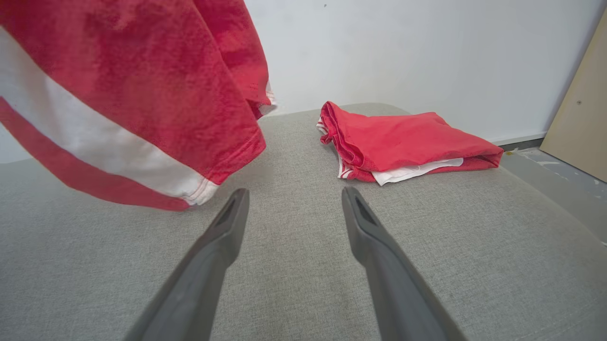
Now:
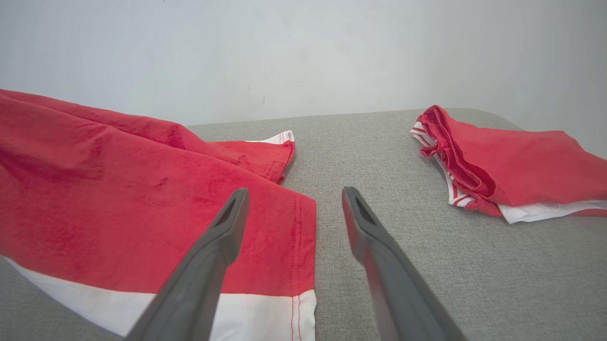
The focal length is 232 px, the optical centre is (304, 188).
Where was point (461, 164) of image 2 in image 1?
[344, 145]
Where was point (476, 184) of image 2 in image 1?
[352, 159]
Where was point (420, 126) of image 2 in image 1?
[320, 120]
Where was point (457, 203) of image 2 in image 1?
[342, 176]
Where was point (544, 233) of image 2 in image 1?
[407, 189]
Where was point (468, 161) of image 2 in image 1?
[347, 142]
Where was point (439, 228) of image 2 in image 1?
[329, 197]
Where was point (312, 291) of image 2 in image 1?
hidden
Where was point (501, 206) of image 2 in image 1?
[374, 173]
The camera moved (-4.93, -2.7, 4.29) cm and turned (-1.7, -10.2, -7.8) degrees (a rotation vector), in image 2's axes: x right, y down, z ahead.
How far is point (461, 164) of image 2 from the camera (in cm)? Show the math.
In image 1: (344, 145)
Lens distortion: small
With the camera's turn undone = (344, 145) rotated by (1.7, 10.2, 7.8) degrees = (395, 145)
Parallax in x = 395 − 461 = -66 px
Pixels from centre = 395 − 304 = 91 px
Depth = (focal length × move right − pixels from centre × move ahead) / parallax = (232 × (-4.93) − 91 × 4.29) / (-66) = (-1143.76 − 390.39) / (-66) = -1534.15 / (-66) = 23.2 cm
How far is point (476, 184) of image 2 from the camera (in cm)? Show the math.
In image 1: (352, 159)
Lens distortion: small
With the camera's turn undone = (352, 159) rotated by (1.7, 10.2, 7.8) degrees = (402, 160)
Parallax in x = 402 − 476 = -74 px
Pixels from centre = 402 − 304 = 98 px
Depth = (focal length × move right − pixels from centre × move ahead) / parallax = (232 × (-4.93) − 98 × 4.29) / (-74) = (-1143.76 − 420.42) / (-74) = -1564.18 / (-74) = 21.1 cm
